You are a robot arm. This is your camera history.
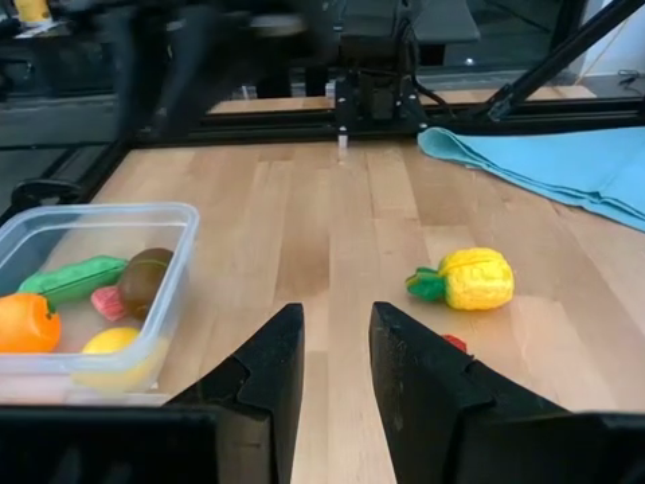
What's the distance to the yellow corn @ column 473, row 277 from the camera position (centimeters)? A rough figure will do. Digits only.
33

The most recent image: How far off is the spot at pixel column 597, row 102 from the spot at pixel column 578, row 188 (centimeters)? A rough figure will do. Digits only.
22

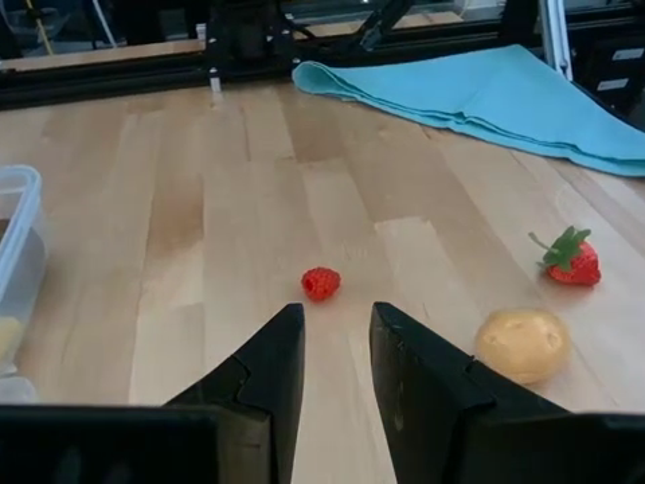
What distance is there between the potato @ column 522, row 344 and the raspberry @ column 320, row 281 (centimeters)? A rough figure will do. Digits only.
13

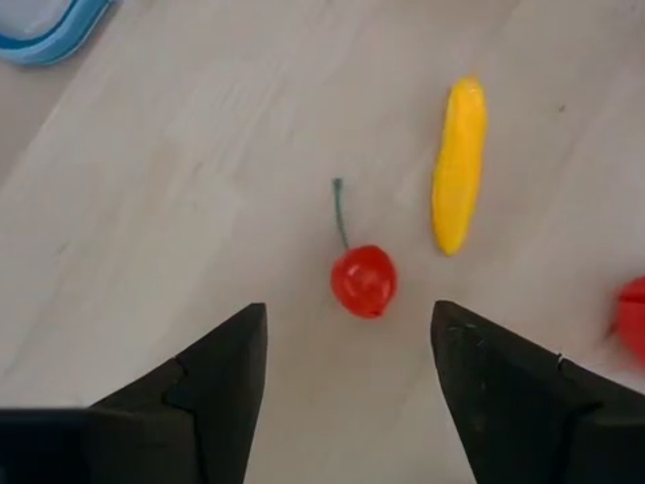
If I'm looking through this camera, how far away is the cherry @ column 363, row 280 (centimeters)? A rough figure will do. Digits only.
15

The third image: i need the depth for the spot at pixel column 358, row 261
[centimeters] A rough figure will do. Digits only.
15

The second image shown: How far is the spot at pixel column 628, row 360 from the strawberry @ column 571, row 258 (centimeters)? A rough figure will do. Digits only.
7

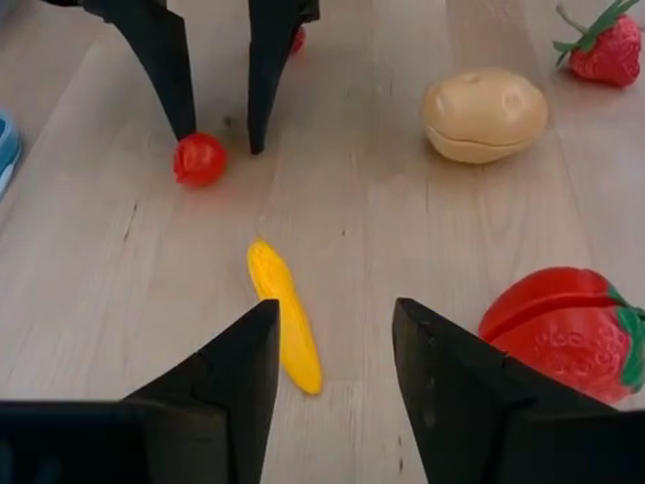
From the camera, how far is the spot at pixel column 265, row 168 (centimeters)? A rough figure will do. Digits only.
22

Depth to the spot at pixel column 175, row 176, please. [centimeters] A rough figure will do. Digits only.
20

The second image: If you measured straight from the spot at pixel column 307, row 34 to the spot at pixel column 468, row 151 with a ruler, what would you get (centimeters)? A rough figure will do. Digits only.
30

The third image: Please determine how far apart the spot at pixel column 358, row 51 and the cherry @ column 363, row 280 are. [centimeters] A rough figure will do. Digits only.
9

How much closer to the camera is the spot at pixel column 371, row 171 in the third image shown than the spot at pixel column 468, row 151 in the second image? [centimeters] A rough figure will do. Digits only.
27

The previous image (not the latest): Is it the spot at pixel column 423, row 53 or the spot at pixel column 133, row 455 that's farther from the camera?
spot at pixel column 423, row 53

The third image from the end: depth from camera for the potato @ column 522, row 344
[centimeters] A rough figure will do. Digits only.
24

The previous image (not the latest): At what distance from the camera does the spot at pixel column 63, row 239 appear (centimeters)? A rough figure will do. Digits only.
16

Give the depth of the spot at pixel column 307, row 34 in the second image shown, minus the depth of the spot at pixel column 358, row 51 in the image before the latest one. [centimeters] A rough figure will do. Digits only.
42

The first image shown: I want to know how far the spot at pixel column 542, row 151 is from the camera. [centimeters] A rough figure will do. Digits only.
53

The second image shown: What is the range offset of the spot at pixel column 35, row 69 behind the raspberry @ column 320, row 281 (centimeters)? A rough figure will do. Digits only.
28

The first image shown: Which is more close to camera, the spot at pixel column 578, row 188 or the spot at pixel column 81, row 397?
spot at pixel column 81, row 397

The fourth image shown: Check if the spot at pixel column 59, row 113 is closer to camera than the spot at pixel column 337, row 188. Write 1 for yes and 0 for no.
0

